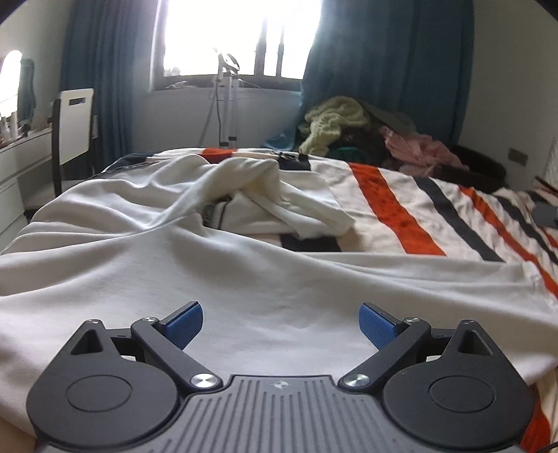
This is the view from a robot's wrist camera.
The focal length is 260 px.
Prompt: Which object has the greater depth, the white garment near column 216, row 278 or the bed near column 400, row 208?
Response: The bed is further away.

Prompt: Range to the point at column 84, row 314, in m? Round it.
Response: 0.2 meters.

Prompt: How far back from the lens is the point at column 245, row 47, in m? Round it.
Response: About 1.6 meters from the camera.

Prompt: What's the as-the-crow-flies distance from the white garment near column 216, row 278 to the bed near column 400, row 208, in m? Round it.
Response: Looks like 0.5 meters.

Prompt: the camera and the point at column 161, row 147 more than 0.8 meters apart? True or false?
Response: True

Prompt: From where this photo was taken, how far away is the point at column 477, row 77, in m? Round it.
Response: About 1.4 meters.

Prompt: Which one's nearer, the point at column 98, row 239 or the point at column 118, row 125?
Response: The nearer one is the point at column 98, row 239.

